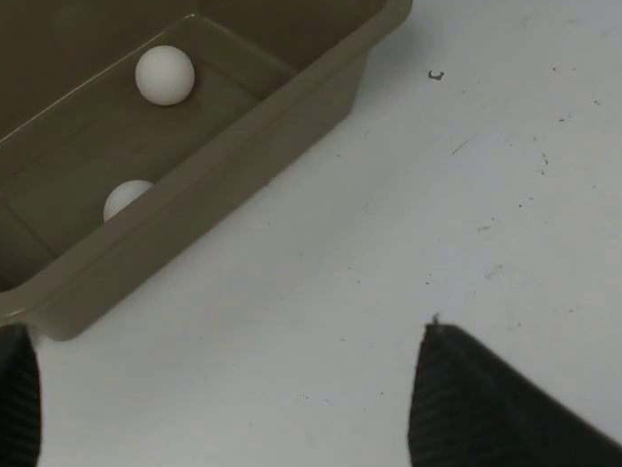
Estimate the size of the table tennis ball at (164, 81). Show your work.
Actual size: about 4.0 cm
Endpoints: (164, 46), (164, 105)
Size in pixels = 105 - 46 = 59 px
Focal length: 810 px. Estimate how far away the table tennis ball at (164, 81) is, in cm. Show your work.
Depth = focal length * actual size / size in pixels = 810 * 4.0 / 59 = 54.9 cm
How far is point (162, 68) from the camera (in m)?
0.54
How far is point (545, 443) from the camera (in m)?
0.08
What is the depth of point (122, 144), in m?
0.54
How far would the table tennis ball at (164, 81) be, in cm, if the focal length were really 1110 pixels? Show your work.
Depth = focal length * actual size / size in pixels = 1110 * 4.0 / 59 = 75.3 cm
